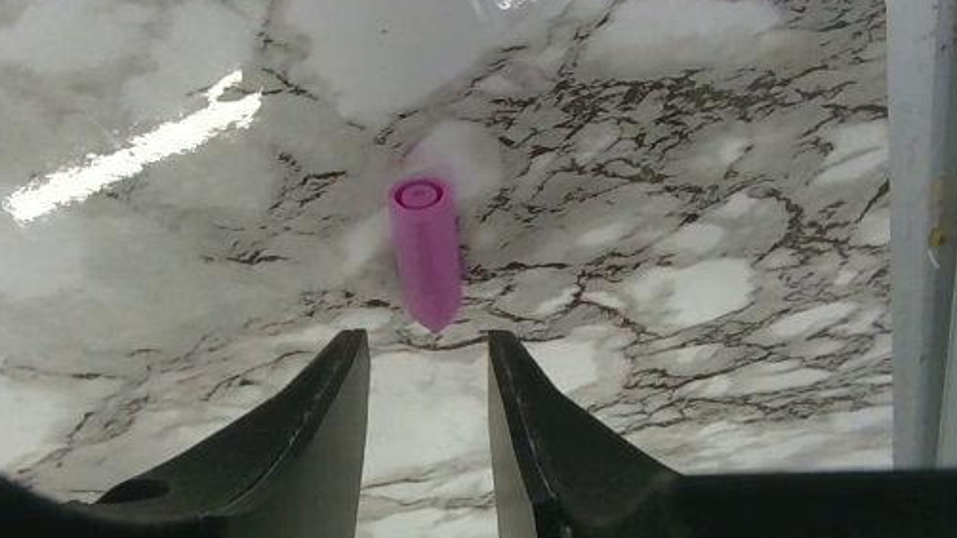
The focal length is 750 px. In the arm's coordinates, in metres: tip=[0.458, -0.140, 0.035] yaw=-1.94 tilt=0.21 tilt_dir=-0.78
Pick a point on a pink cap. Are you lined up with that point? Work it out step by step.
Pink cap: pixel (426, 248)
Spot straight below the gripper: (422, 304)
Gap right in the image ≈ 0.001 m
Gap up in the image ≈ 0.017 m
Image right, in the arm's axes = (cos(yaw), sin(yaw)) = (cos(-1.94), sin(-1.94)) = (-0.361, -0.933)
Image up, in the arm's axes = (-sin(yaw), cos(yaw)) = (0.933, -0.361)
Move = gap right · image right + gap up · image up = 0.001 · (-0.361, -0.933) + 0.017 · (0.933, -0.361) = (0.016, -0.007) m
Target = tip + move = (0.458, -0.140) + (0.016, -0.007) = (0.474, -0.147) m
Length of the move = √(0.016² + (-0.007)²) = 0.017 m
Lined up (within 0.02 m)? 0.017 < 0.02, so yes
